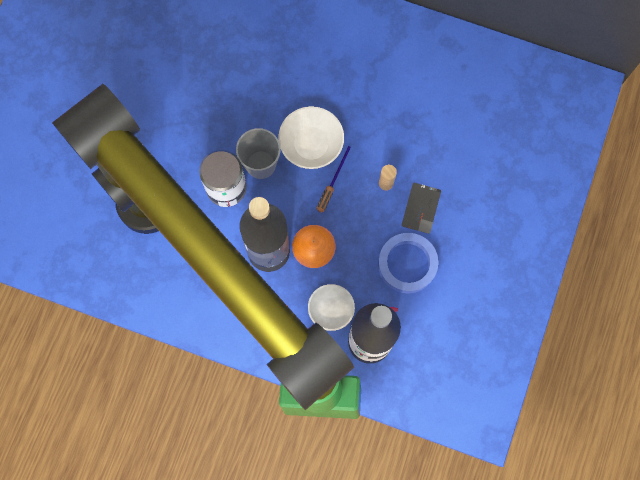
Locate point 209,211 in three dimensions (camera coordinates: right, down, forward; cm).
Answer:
(-20.0, -5.2, 171.1)

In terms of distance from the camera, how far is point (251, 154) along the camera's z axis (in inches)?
68.06

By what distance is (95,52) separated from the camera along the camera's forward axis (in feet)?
5.843

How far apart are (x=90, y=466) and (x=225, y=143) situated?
36.00 inches

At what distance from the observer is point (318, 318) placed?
1659 mm

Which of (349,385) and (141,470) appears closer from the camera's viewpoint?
(349,385)

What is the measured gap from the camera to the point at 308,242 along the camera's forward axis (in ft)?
5.339

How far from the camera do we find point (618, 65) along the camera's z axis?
176.6 centimetres

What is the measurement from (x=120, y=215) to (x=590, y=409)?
1224 mm

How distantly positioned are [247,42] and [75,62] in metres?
0.325

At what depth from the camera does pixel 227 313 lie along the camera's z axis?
1668mm

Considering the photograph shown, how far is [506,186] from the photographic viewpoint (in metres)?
1.725

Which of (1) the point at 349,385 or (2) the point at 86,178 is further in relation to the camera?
(2) the point at 86,178

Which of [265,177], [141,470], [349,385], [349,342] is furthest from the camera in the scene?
[141,470]

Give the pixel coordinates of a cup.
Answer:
[258,152]

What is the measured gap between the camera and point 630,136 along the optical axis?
239.2 cm

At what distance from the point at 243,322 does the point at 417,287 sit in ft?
1.558

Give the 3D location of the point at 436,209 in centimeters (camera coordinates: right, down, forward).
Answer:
(21.1, -5.5, 171.3)
